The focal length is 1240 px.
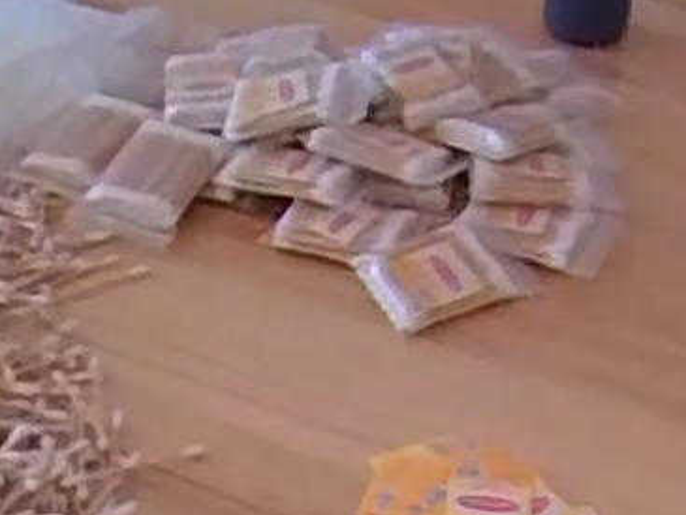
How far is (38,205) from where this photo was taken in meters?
0.758

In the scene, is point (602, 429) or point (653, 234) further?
point (653, 234)

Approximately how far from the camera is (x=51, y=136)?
0.813m

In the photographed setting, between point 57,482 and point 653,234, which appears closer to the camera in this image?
point 57,482

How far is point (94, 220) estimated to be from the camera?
73.8cm

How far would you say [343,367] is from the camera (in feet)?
2.137

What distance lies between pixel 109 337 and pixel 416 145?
22.3cm

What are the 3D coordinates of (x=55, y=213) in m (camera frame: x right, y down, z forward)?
(-0.169, -0.026, 0.751)

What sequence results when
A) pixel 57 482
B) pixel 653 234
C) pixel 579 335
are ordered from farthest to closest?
pixel 653 234 → pixel 579 335 → pixel 57 482

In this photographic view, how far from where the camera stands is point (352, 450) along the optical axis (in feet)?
1.977

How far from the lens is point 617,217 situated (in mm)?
751

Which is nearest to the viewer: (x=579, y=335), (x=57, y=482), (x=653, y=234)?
(x=57, y=482)

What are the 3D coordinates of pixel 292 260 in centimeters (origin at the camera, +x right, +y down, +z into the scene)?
(-2.9, 0.2, 72.5)

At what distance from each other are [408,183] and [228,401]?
0.192m

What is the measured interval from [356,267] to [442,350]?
0.077 m

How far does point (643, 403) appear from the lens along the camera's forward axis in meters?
0.639

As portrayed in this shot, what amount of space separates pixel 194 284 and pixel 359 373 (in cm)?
11.0

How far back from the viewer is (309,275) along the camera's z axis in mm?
716

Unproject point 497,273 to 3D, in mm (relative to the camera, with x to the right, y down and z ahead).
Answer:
(87, 9, 700)

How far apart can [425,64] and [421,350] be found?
0.215 meters

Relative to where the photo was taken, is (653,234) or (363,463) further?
(653,234)

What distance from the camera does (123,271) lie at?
0.718 meters

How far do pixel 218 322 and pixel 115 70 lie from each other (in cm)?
26.4
